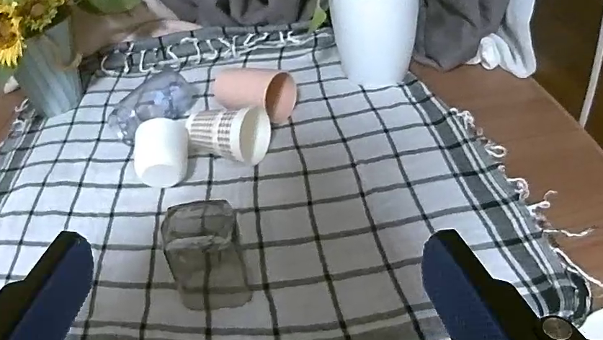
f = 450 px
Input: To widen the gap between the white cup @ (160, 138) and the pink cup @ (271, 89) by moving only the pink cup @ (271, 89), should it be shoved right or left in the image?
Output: right
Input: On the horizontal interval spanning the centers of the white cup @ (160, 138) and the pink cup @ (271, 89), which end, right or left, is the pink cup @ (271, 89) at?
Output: right
